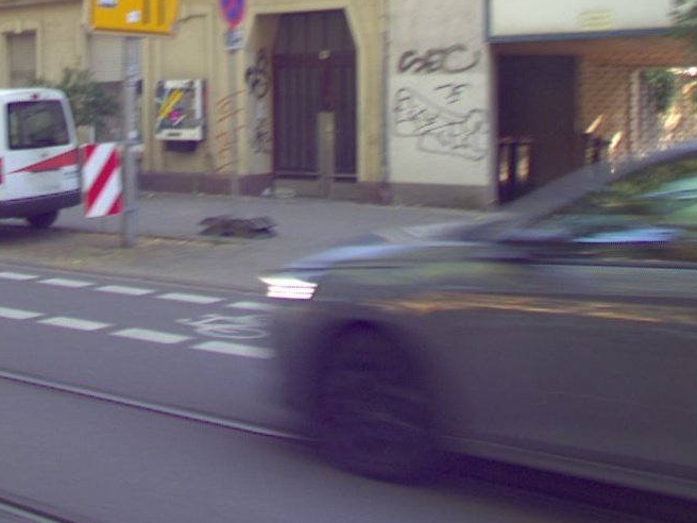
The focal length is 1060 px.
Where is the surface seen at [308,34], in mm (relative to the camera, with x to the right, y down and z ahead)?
(-631, -3630, 17669)

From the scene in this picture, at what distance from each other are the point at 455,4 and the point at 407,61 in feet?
3.42

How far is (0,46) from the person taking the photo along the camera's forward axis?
20.0 m

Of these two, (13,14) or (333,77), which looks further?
(13,14)

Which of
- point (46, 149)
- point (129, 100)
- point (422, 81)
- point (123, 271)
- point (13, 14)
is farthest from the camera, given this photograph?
point (13, 14)

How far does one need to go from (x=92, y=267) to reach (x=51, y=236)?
2043 millimetres

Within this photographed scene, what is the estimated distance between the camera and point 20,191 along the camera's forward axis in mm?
11801

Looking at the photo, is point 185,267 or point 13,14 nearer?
point 185,267

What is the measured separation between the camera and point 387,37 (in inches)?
635

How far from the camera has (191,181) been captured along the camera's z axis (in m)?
18.0

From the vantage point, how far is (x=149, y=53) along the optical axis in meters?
18.3

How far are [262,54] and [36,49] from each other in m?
4.82

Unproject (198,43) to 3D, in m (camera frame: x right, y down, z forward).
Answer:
(-2.49, -3.57, 17.77)

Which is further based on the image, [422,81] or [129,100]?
[129,100]

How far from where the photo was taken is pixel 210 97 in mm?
17725

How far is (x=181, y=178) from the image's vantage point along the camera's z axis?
59.5ft

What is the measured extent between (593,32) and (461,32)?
5.69 ft

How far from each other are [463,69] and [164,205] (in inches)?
183

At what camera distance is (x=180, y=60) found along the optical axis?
18.0 metres

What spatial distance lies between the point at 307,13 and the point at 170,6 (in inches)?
306

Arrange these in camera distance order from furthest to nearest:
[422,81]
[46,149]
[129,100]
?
[129,100] > [422,81] > [46,149]

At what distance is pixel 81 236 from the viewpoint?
12.1m

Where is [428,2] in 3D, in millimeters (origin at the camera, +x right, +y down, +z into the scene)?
(1157, -3642, 15770)
